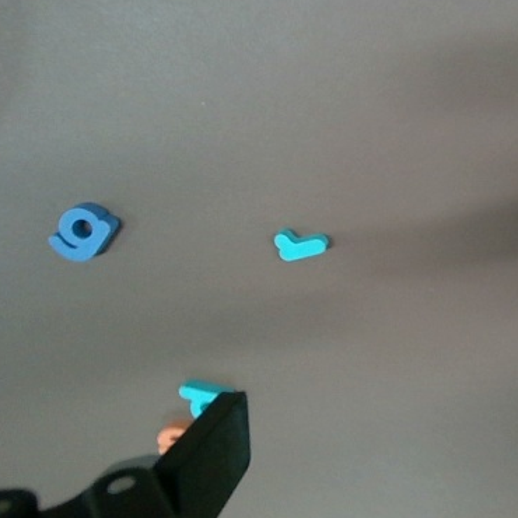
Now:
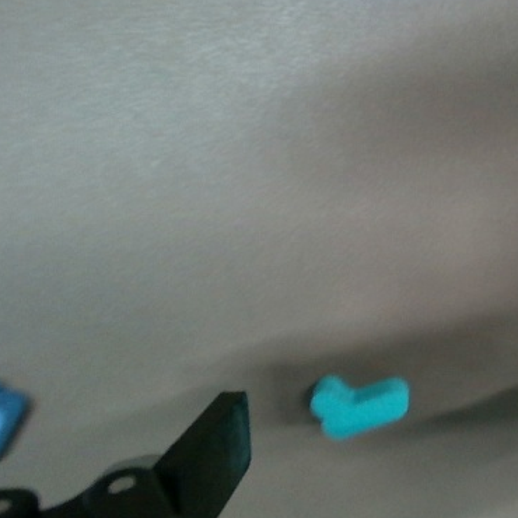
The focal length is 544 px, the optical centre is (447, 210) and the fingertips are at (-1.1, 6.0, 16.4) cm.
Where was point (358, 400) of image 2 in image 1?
[299, 242]
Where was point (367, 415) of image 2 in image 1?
[304, 250]
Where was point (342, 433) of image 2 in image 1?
[290, 257]
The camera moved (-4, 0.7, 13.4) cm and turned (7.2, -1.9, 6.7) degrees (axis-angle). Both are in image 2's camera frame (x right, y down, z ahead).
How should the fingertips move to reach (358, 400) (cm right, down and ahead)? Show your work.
Same point in image 1: (299, 242)
Lens distortion: small
Without the rotation = (299, 242) rotated by (-7.2, 1.9, -6.7) degrees = (325, 327)
Shift in y = 327 − 400 = -73 px
Pixels from centre = 327 − 210 = 117 px
Depth = (focal length × move down − pixels from centre × move ahead) / shift = (544 × 0.7 − 117 × 13.4) / (-73) = (380.8 − 1567.8) / (-73) = -1187 / (-73) = 16.3 cm
Right of the camera = (x − centre x) × depth / focal length = (358 − 447) × 16.3 / 544 = -2.7 cm
Down from the camera = (y − centre y) × depth / focal length = (400 − 210) × 16.3 / 544 = 5.7 cm
Offset = (right, down, depth) − fingertips = (-2.7, 5.7, 16.3) − (-1.1, 6.0, 16.4) = (-1.6, -0.3, -0.1) cm
Would the fingertips close on that exact spot? yes
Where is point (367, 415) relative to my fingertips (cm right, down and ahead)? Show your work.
Same point in image 1: (304, 250)
Lens distortion: small
Without the rotation = (304, 250) rotated by (-7.2, 1.9, -6.7) degrees = (330, 335)
Shift in y = 335 − 415 = -80 px
Pixels from centre = 335 − 210 = 125 px
Depth = (focal length × move down − pixels from centre × move ahead) / shift = (544 × 0.7 − 125 × 13.4) / (-80) = (380.8 − 1675) / (-80) = -1294.2 / (-80) = 16.2 cm
Right of the camera = (x − centre x) × depth / focal length = (367 − 447) × 16.2 / 544 = -2.4 cm
Down from the camera = (y − centre y) × depth / focal length = (415 − 210) × 16.2 / 544 = 6.1 cm
Offset = (right, down, depth) − fingertips = (-2.4, 6.1, 16.2) − (-1.1, 6.0, 16.4) = (-1.3, 0.1, -0.2) cm
Would the fingertips close on that exact spot? yes
